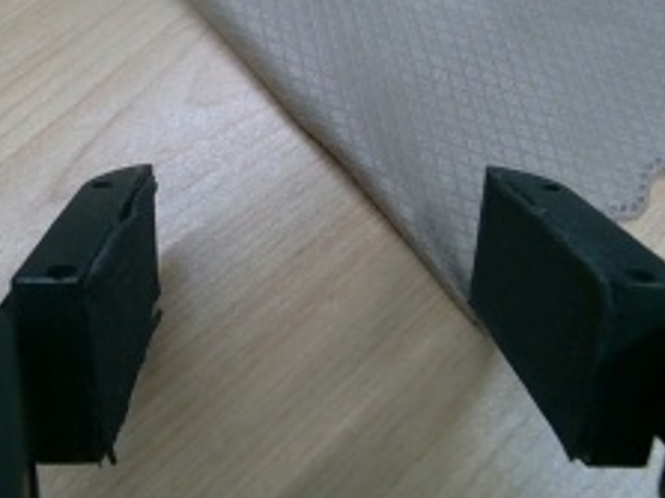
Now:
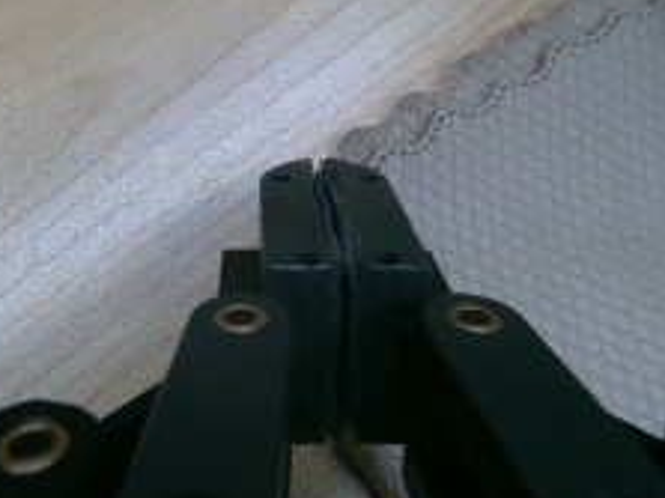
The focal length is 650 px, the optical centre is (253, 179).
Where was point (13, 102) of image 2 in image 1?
out of view
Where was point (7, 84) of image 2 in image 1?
out of view
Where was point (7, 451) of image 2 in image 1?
on the gripper
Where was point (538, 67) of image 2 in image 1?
out of view
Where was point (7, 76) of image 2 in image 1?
out of view
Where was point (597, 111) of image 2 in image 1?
out of view
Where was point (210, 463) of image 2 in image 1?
on the gripper
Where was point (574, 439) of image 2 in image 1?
on the gripper
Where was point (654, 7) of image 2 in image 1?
out of view
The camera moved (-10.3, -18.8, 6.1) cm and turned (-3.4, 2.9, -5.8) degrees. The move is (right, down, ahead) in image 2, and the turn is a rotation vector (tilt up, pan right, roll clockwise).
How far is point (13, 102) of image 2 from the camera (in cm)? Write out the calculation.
Match in image 1: out of view, so can't triangulate
Depth ≈ 12.0 cm
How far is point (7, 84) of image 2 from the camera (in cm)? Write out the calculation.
Match in image 1: out of view, so can't triangulate
Depth ≈ 12.1 cm
